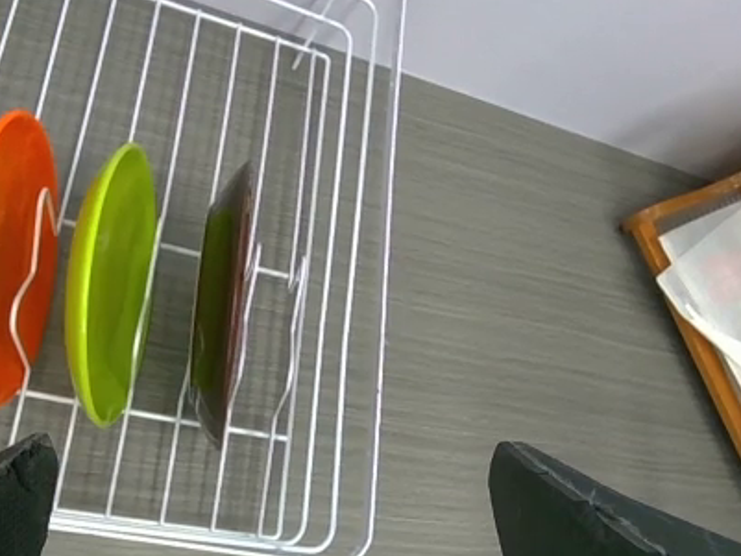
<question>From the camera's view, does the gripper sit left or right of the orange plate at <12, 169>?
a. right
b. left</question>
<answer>a. right</answer>
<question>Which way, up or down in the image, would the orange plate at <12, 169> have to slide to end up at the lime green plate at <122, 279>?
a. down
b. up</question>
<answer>a. down</answer>
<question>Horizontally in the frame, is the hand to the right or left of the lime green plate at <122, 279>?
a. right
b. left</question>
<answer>a. right</answer>
